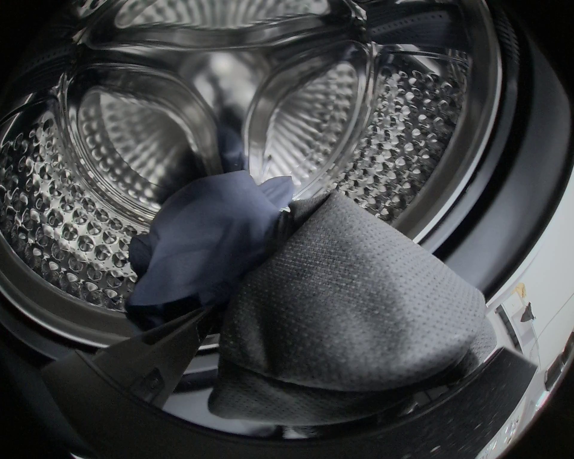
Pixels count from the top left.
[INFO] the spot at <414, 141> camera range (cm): 17.1
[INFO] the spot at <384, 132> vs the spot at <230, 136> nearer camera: spot at <230, 136>
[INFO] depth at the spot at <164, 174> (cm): 18.7
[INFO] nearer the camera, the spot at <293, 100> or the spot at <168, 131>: spot at <168, 131>
